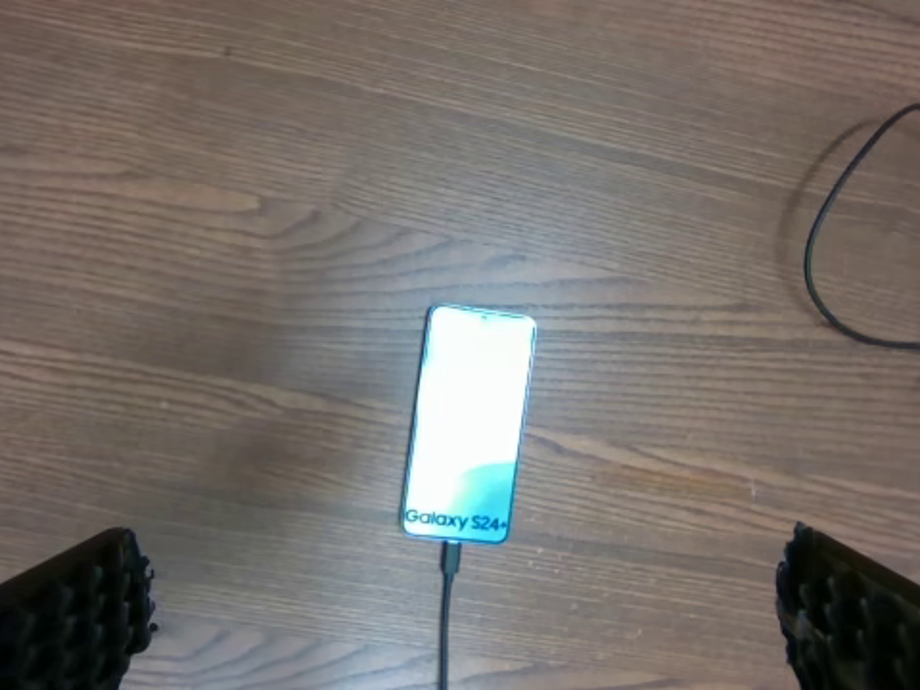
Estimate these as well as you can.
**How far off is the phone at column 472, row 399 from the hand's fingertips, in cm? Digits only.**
33.1

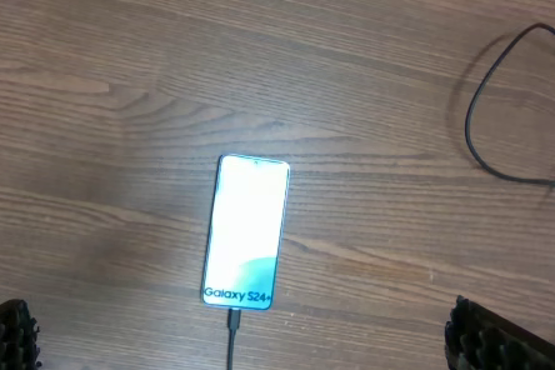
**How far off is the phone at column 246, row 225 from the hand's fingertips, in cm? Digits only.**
33.1

